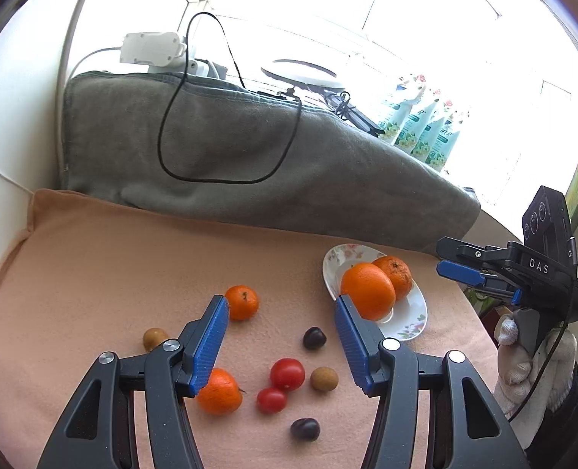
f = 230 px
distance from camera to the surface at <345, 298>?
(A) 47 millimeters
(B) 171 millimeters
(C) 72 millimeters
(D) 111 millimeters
D
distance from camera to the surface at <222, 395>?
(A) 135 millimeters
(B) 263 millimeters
A
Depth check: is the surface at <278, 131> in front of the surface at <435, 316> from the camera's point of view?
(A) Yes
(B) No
A
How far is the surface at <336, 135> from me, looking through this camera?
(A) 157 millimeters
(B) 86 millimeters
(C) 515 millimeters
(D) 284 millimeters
D
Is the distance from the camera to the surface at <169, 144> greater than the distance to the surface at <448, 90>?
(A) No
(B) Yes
A
